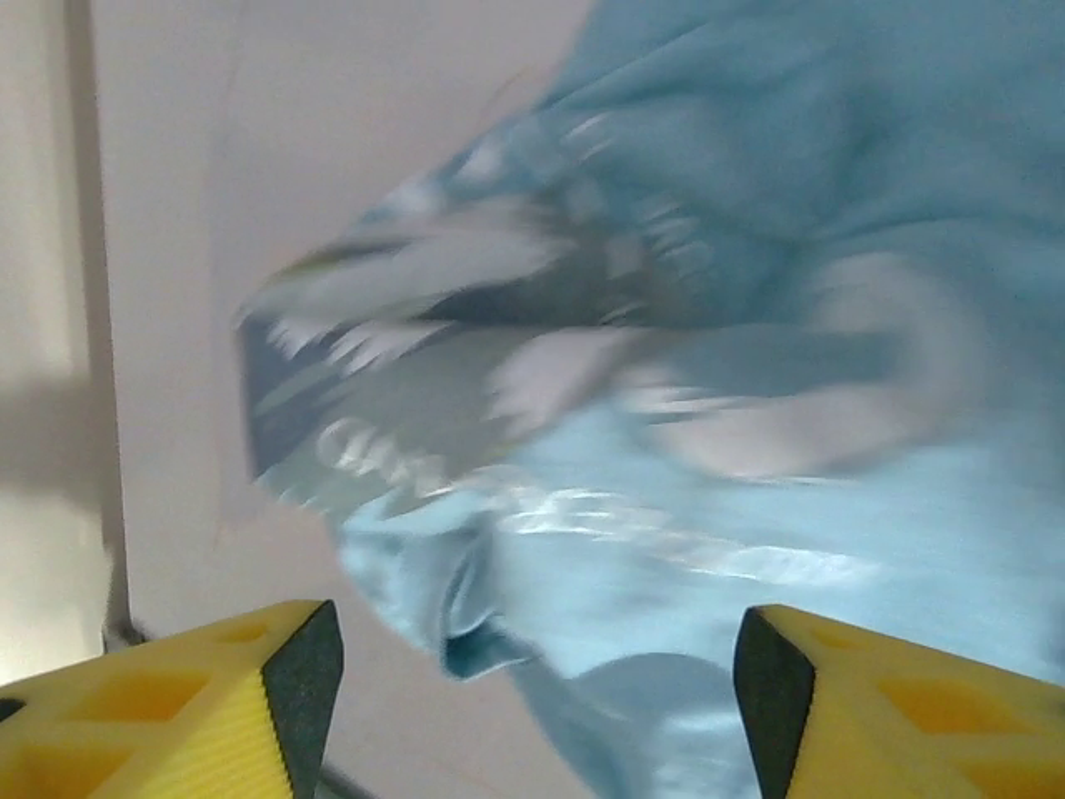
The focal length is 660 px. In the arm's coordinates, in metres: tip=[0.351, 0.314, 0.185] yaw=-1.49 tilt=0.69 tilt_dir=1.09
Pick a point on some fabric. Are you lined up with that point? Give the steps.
Fabric: pixel (686, 223)
Where the gripper would land if lowered vertically: (809, 450)
Error right in the image ≈ -0.048 m
Error up in the image ≈ 0.081 m
Image right, in the arm's axes = (cos(yaw), sin(yaw)) = (cos(-1.49), sin(-1.49)) = (0.081, -0.997)
Image up, in the arm's axes = (-sin(yaw), cos(yaw)) = (0.997, 0.081)
Move = error right × image right + error up × image up = -0.048 × (0.081, -0.997) + 0.081 × (0.997, 0.081) = (0.077, 0.054) m
New position = tip + move = (0.351, 0.314) + (0.077, 0.054) = (0.428, 0.368) m
Distance to move = √(0.077² + 0.054²) = 0.094 m
Lined up (within 0.02 m)? 0.094 ≥ 0.02, so no
